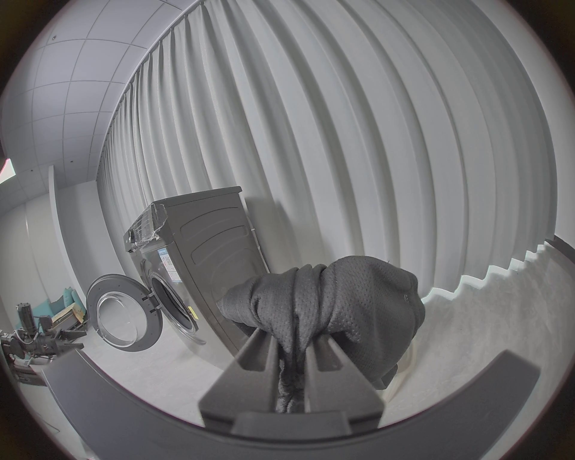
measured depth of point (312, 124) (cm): 60.3
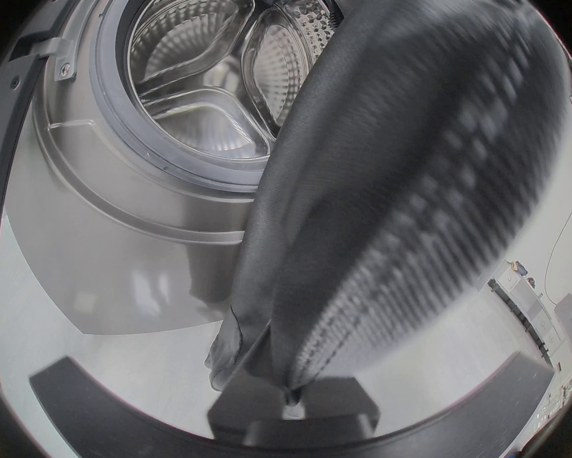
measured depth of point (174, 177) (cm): 13.0
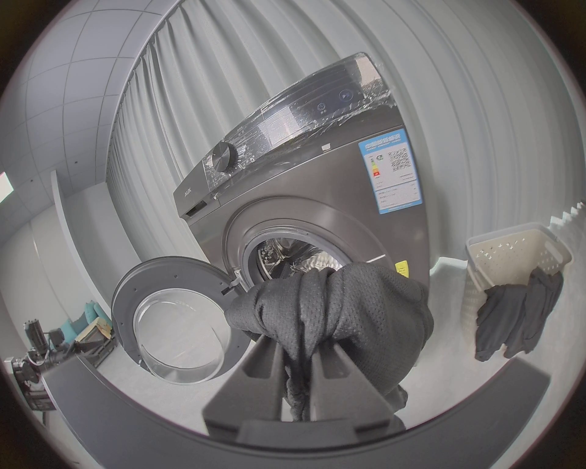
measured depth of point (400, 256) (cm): 24.2
